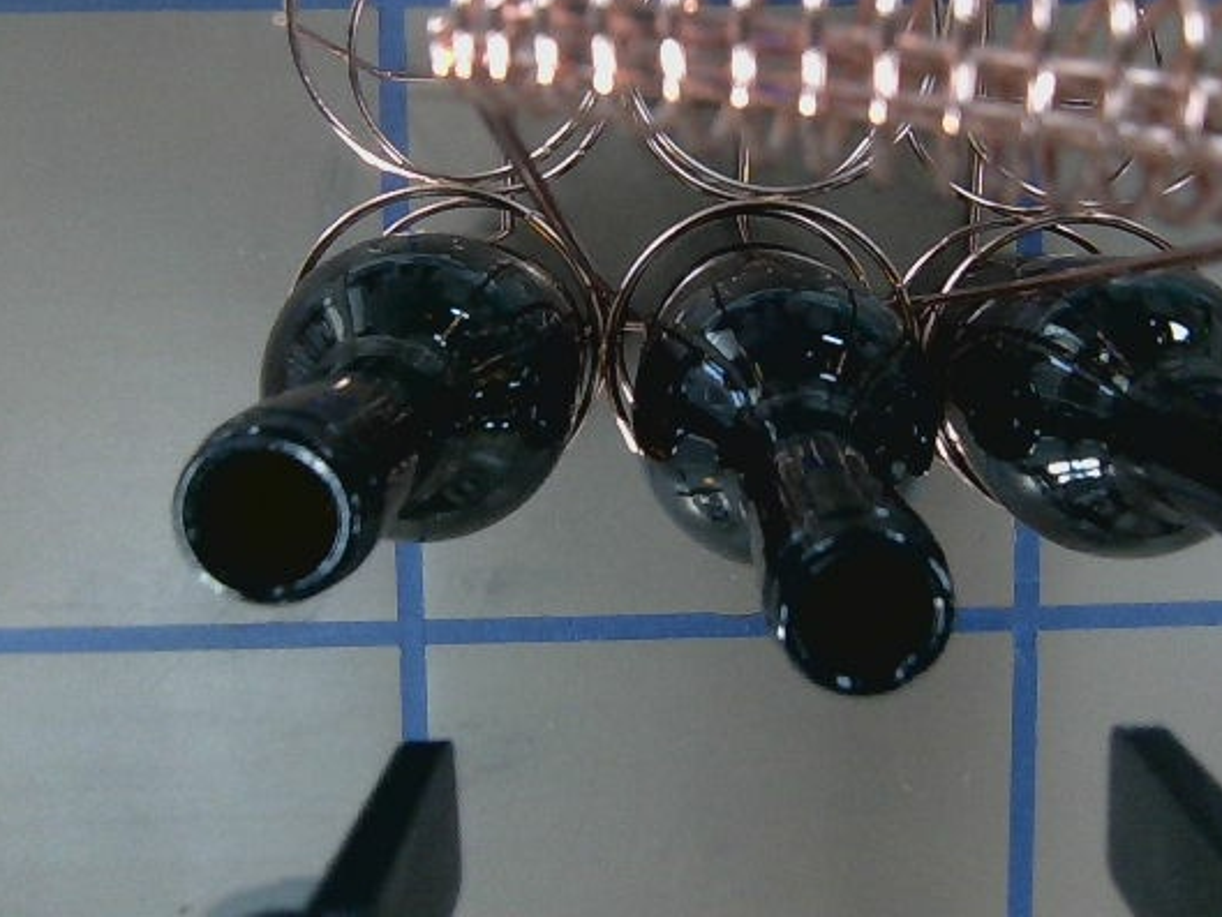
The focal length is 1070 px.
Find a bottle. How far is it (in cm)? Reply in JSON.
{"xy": [426, 356], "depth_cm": 20.4}
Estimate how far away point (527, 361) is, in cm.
23.2
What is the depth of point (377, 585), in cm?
40.7
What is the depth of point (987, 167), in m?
0.39
